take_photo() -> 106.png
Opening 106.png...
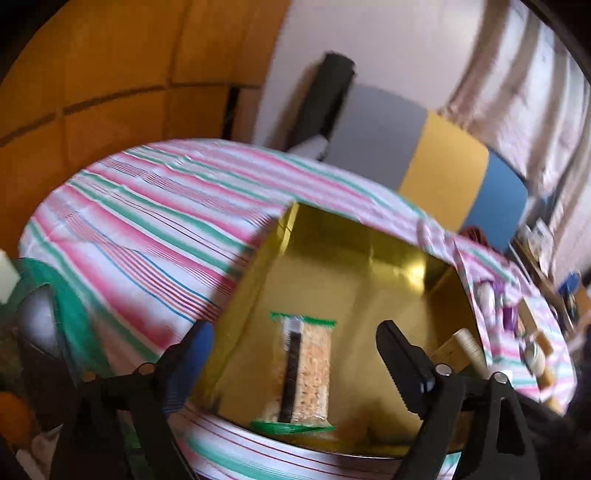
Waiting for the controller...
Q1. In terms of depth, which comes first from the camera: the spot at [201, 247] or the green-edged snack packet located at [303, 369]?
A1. Checking the spot at [201, 247] against the green-edged snack packet located at [303, 369], the one with less depth is the green-edged snack packet located at [303, 369].

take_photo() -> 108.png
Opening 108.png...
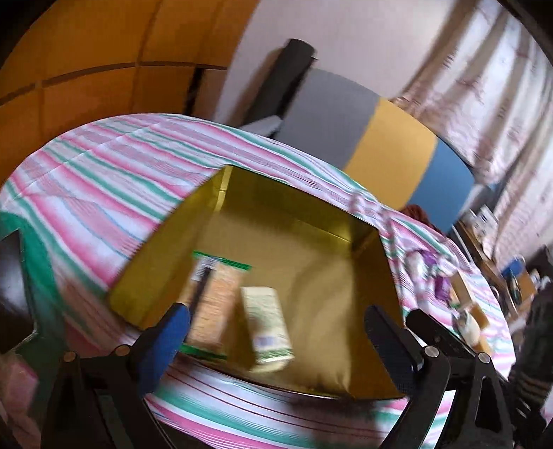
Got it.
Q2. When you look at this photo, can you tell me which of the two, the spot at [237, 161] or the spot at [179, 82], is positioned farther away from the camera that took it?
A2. Out of the spot at [237, 161] and the spot at [179, 82], the one further from the camera is the spot at [179, 82].

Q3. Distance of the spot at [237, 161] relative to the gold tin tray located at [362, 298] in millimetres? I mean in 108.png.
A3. The gold tin tray located at [362, 298] and the spot at [237, 161] are 359 mm apart.

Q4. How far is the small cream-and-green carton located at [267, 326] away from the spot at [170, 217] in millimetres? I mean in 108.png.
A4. The distance separating the small cream-and-green carton located at [267, 326] and the spot at [170, 217] is roughly 139 mm.

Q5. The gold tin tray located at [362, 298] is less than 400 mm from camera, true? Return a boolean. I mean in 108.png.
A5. True

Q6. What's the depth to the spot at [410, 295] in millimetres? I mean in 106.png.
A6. The distance from the camera to the spot at [410, 295] is 293 mm.

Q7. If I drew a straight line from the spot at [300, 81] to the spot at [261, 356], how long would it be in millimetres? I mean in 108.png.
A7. The straight-line distance between the spot at [300, 81] and the spot at [261, 356] is 1172 mm.

